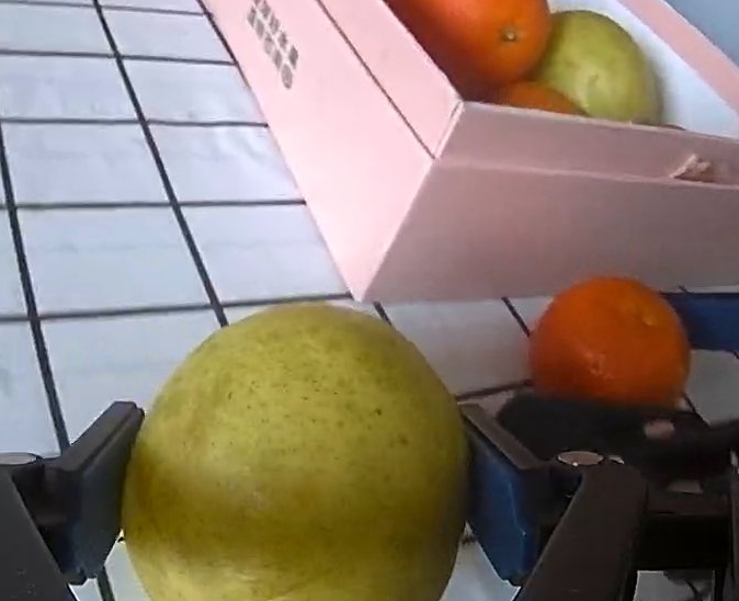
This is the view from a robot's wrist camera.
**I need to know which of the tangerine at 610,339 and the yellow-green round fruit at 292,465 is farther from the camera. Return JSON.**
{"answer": "tangerine"}

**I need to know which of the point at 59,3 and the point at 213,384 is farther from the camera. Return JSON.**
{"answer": "point at 59,3"}

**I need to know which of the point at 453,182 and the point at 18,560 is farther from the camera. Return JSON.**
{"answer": "point at 453,182"}

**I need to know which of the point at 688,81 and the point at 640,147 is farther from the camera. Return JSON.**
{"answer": "point at 688,81"}

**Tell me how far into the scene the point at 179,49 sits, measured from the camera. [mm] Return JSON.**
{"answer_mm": 288}

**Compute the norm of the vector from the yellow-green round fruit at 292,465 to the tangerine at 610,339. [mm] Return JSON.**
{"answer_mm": 125}

